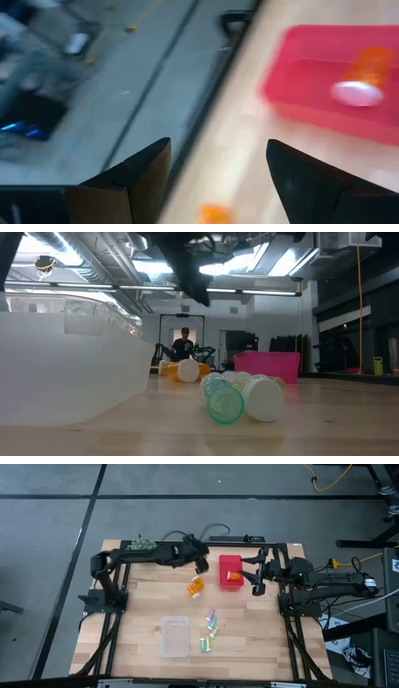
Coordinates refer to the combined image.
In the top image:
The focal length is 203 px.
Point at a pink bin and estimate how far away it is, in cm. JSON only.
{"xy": [299, 99], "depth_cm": 31.3}
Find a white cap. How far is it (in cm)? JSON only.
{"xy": [357, 94], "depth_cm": 25.5}
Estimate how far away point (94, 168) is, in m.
1.749
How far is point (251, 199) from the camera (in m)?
0.291
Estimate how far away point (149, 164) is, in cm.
7.6
